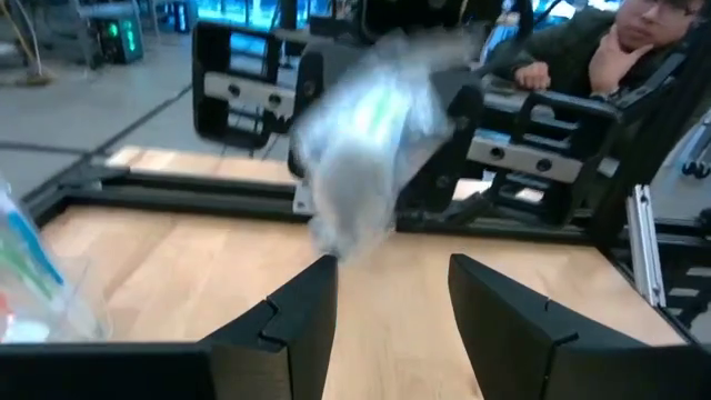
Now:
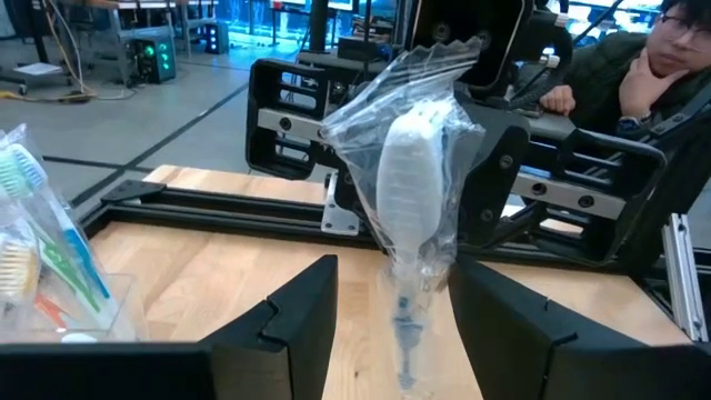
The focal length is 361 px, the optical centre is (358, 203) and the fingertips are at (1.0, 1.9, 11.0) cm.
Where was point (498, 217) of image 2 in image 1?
[454, 183]
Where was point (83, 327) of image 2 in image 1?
[35, 315]
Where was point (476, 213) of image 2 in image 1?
[432, 180]
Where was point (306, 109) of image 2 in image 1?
[254, 73]
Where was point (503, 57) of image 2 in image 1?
[459, 17]
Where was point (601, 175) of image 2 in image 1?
[559, 138]
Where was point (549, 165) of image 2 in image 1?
[507, 128]
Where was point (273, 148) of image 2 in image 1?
[226, 118]
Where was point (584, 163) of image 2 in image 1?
[542, 127]
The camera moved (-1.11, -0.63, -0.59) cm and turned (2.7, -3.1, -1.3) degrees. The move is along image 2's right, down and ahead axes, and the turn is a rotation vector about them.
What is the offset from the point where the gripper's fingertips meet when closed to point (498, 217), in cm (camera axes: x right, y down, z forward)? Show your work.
In image 1: (454, 183)
Lens distortion: small
With the camera's turn undone = (454, 183) rotated by (-2.7, 3.1, 1.3) degrees = (475, 202)
Disparity in x = 475 − 498 = -23 px
Pixels from centre = 475 − 358 = 117 px
Depth = (focal length × move right − pixels from centre × move ahead) ÷ disparity = (361 × (-1.11) − 117 × (-0.59)) ÷ (-23) = (-400.71 − (-69.03)) ÷ (-23) = -331.68 ÷ (-23) = 14.4 cm
Right of the camera = (x − centre x) × depth ÷ focal length = (498 − 358) × 14.4 ÷ 361 = 5.6 cm
Down from the camera = (y − centre y) × depth ÷ focal length = (217 − 203) × 14.4 ÷ 361 = 0.6 cm
From the fingertips = (right, down, depth) − fingertips = (5.6, 0.6, 14.4) − (1.0, 1.9, 11.0) = (4.6, -1.3, 3.4) cm
Is that point where the fingertips would close? no
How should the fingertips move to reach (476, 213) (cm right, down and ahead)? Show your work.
In image 1: (432, 180)
Lens distortion: small
With the camera's turn undone = (432, 180) rotated by (-2.7, 3.1, 1.3) degrees = (453, 199)
Disparity in x = 453 − 476 = -23 px
Pixels from centre = 453 − 358 = 95 px
Depth = (focal length × move right − pixels from centre × move ahead) ÷ disparity = (361 × (-1.11) − 95 × (-0.59)) ÷ (-23) = (-400.71 − (-56.05)) ÷ (-23) = -344.66 ÷ (-23) = 15.0 cm
Right of the camera = (x − centre x) × depth ÷ focal length = (476 − 358) × 15.0 ÷ 361 = 4.9 cm
Down from the camera = (y − centre y) × depth ÷ focal length = (213 − 203) × 15.0 ÷ 361 = 0.4 cm
From the fingertips = (right, down, depth) − fingertips = (4.9, 0.4, 15.0) − (1.0, 1.9, 11.0) = (3.9, -1.5, 4.0) cm
Is that point where the fingertips would close? no
